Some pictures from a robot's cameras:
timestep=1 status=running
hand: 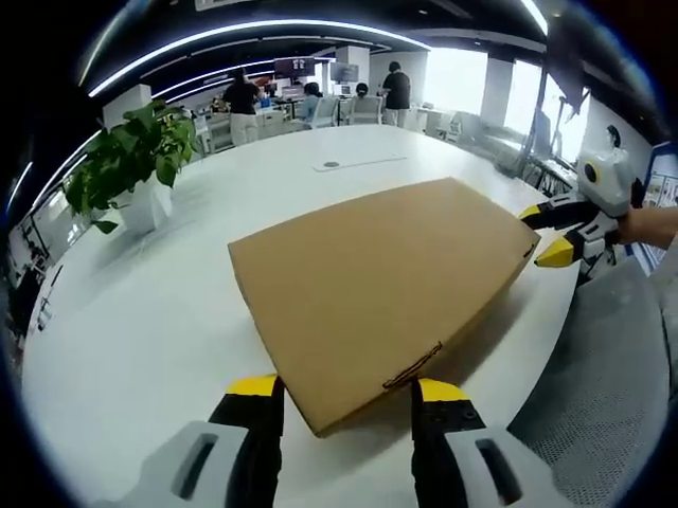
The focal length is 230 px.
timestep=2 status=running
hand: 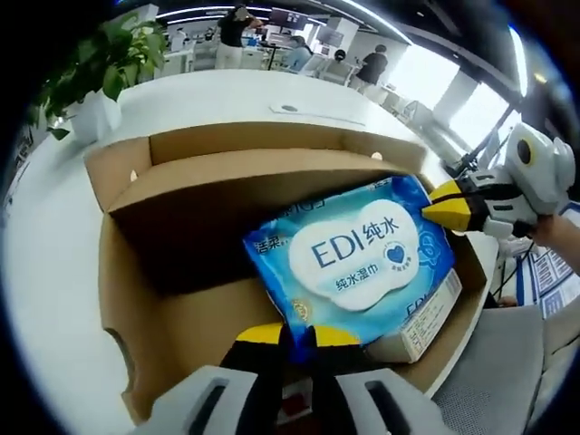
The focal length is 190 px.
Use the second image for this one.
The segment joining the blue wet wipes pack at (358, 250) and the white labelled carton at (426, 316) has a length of 7.6 centimeters.
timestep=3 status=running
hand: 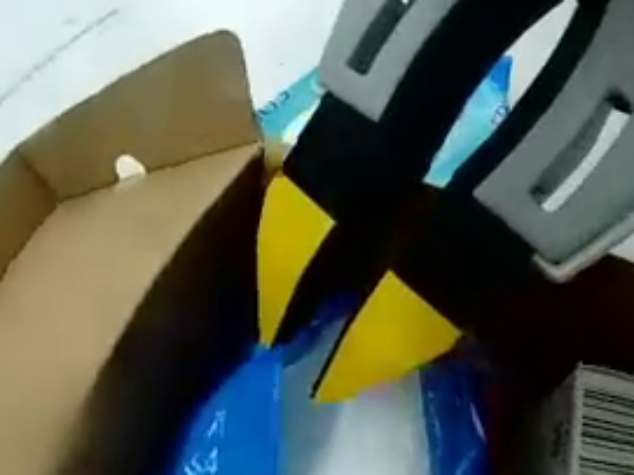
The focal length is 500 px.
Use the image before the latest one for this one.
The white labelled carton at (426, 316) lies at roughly 11.1 centimeters from the camera.
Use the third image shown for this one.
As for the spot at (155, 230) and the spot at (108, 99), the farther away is the spot at (108, 99).
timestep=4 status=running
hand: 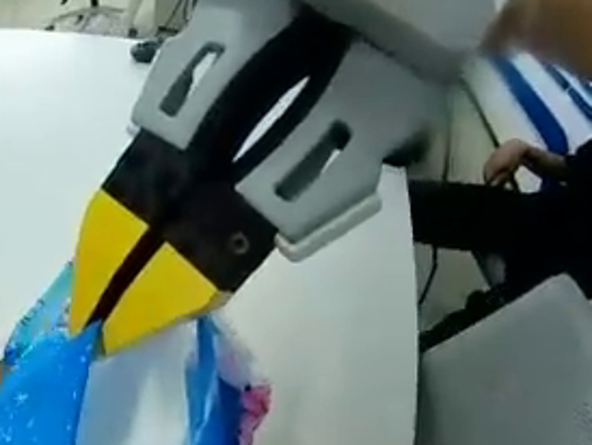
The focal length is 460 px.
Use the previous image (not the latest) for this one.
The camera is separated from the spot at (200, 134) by 15.9 centimeters.
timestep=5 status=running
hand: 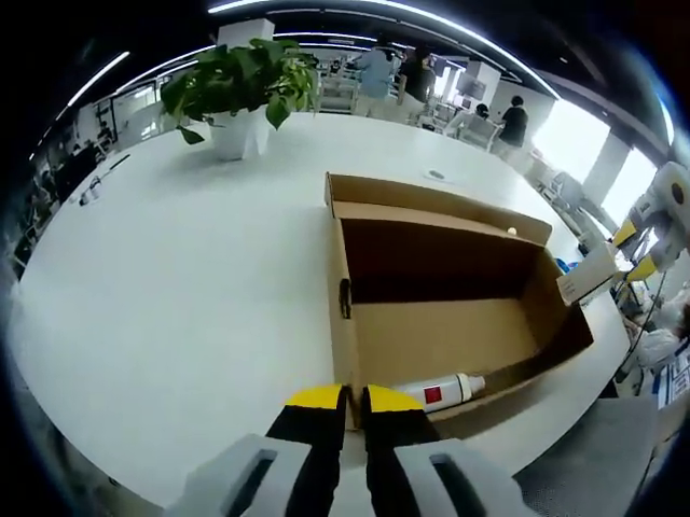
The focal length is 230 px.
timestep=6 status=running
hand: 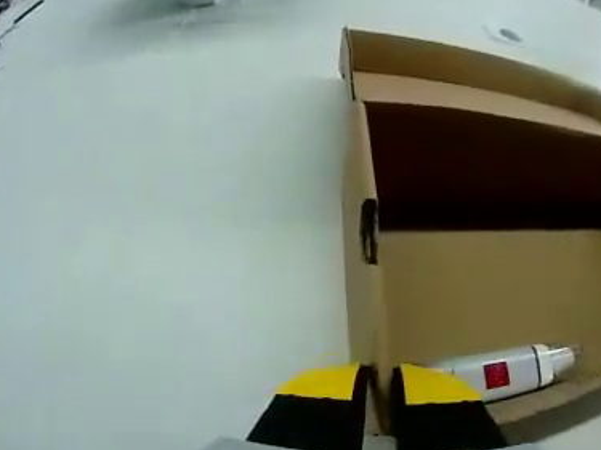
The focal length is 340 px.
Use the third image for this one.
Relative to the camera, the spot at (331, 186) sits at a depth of 10.7 centimeters.
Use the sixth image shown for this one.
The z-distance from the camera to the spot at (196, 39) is 36.5 centimeters.
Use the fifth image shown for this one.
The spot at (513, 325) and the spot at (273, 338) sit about 29.7 centimeters from each other.
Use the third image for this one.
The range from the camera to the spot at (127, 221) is 15.2 centimeters.
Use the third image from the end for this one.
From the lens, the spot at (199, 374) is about 13.2 centimeters away.
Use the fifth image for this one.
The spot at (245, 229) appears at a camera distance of 28.3 centimeters.
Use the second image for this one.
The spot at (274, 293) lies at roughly 11.8 centimeters from the camera.
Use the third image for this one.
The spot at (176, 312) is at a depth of 12.2 centimeters.
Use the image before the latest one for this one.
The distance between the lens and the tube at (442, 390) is 16.4 centimeters.
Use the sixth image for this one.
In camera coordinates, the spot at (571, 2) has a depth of 60.8 centimeters.
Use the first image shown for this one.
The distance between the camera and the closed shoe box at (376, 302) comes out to 12.5 centimeters.
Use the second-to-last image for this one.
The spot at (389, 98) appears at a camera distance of 207.7 centimeters.
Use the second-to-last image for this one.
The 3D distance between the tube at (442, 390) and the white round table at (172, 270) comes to 32.9 centimeters.
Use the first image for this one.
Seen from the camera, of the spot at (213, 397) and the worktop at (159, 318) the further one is the worktop at (159, 318).
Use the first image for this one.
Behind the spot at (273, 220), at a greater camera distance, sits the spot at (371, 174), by 13.8 centimeters.
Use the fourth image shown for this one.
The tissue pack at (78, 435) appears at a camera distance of 10.9 centimeters.
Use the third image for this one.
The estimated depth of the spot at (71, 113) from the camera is 18.8 centimeters.
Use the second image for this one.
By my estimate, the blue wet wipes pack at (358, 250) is 13.3 centimeters from the camera.
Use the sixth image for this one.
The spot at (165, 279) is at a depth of 21.3 centimeters.
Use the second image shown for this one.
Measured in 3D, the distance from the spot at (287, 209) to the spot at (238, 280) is 7.4 centimeters.
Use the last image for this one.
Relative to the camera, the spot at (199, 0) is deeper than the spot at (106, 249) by 19.1 centimeters.
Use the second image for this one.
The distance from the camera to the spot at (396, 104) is 294.4 centimeters.
